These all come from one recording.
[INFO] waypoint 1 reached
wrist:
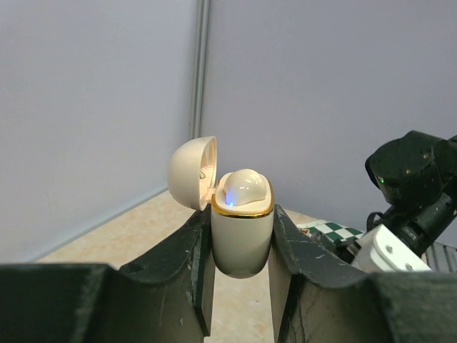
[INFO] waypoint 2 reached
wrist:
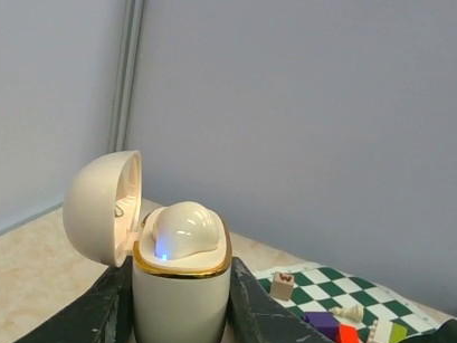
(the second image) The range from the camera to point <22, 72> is 72.5 cm.
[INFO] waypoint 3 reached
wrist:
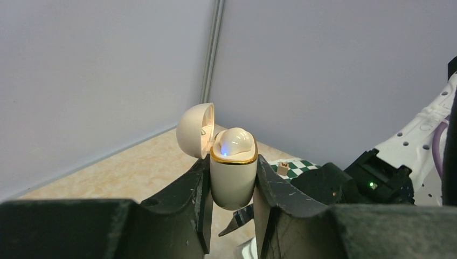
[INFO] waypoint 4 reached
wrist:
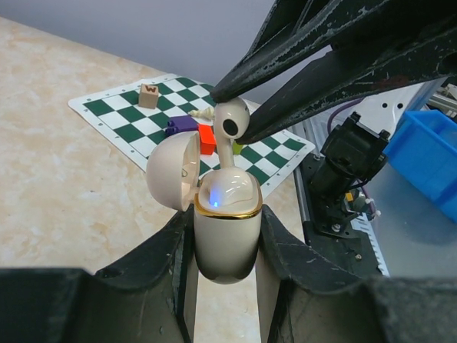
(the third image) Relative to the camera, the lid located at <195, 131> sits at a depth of 11.6 cm.
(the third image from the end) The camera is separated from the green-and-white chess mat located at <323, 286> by 79.9 cm.
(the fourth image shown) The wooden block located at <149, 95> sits 57.6 cm from the camera.
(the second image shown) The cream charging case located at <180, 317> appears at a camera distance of 10.1 cm.
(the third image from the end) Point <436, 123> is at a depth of 80.5 cm.
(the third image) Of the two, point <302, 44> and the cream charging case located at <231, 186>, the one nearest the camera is the cream charging case located at <231, 186>.
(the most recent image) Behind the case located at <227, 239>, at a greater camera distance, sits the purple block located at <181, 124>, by 43.6 cm.
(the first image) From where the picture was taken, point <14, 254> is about 58.9 cm away.
